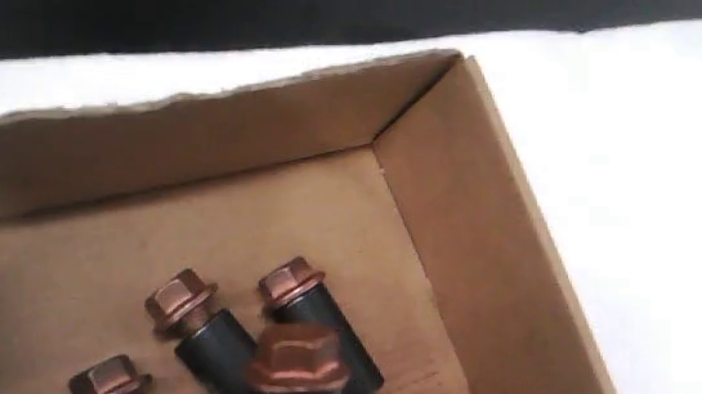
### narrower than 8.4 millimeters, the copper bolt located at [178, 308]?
No.

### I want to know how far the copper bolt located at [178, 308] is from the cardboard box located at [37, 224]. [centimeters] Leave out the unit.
4.5

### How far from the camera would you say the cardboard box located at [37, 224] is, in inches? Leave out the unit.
6.9

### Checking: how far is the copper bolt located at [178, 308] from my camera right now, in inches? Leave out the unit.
6.7

